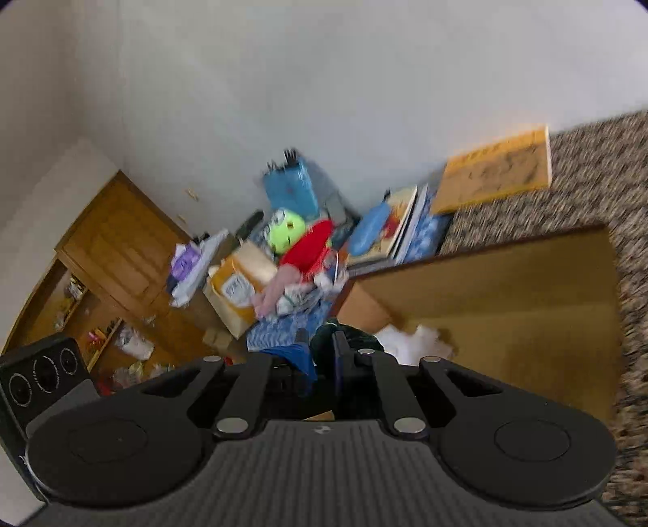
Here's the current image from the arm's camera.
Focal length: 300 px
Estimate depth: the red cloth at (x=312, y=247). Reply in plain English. Approximately 82cm.
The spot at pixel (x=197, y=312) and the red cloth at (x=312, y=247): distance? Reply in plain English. About 58cm, straight-line.
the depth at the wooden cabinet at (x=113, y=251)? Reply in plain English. Roughly 202cm.
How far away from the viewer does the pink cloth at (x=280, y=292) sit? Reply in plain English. I'd say 77cm.
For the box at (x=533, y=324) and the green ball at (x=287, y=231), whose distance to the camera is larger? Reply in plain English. The green ball lies farther out.
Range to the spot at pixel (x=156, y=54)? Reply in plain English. Somewhere near 79cm.
